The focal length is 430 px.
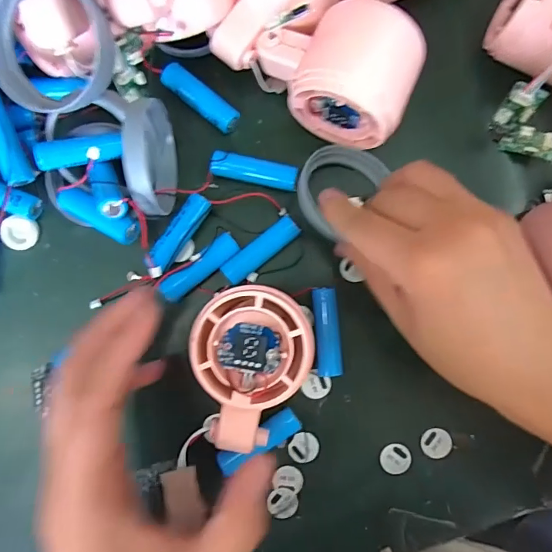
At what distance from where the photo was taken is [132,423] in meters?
0.241

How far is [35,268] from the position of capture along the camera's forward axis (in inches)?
10.00

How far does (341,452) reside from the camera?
0.805ft

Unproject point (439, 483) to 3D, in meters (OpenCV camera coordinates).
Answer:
(0.093, 0.117, 0.244)

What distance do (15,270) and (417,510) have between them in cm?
26.9

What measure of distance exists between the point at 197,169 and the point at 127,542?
7.44 inches

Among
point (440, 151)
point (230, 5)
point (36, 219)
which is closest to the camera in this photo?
point (230, 5)

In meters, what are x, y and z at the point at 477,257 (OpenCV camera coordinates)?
(0.078, -0.007, 0.166)

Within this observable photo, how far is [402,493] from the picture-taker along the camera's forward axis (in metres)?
0.244

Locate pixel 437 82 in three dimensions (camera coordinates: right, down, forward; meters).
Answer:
(0.100, -0.120, 0.267)

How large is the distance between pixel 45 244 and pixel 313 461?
20.0cm

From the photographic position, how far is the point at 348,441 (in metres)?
0.246

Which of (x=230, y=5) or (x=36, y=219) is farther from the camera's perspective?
(x=36, y=219)

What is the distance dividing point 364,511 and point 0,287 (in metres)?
0.246

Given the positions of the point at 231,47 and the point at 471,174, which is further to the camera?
the point at 471,174

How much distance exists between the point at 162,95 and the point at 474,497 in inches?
11.42

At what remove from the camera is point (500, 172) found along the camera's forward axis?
0.267 meters

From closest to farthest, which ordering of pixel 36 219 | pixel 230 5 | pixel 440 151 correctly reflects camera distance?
pixel 230 5 → pixel 36 219 → pixel 440 151

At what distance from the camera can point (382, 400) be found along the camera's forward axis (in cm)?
24.8

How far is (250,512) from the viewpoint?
0.168m

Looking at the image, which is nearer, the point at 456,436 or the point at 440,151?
the point at 456,436

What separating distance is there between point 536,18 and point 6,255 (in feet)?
1.012

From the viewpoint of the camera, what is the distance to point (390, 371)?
25.0cm
